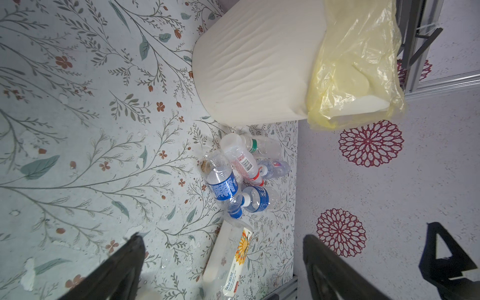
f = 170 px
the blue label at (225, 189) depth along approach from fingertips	20.8 cm
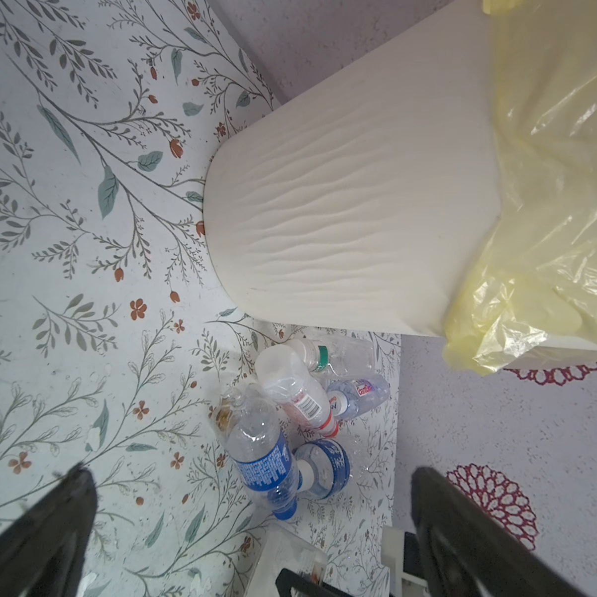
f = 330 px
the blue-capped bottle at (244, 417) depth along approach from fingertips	17.3 cm
